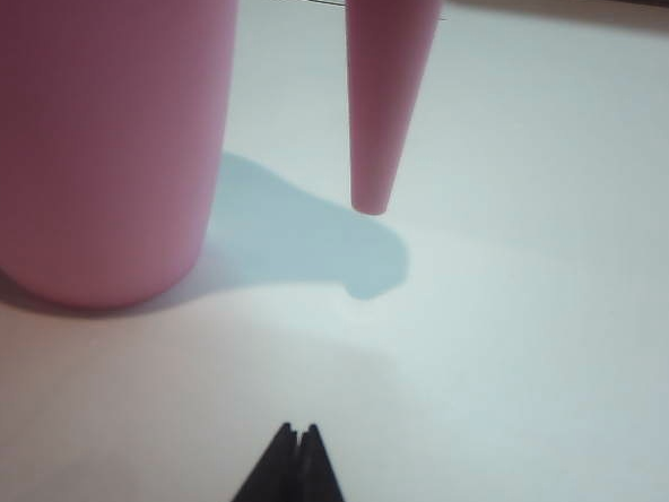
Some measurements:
For this image, determine the depth of pixel column 531, row 236. -> 25.7 cm
How far off is pixel column 643, row 444 from whoever took this picture? -> 17.5 cm
Quick one: depth of pixel column 425, row 495? -> 16.1 cm
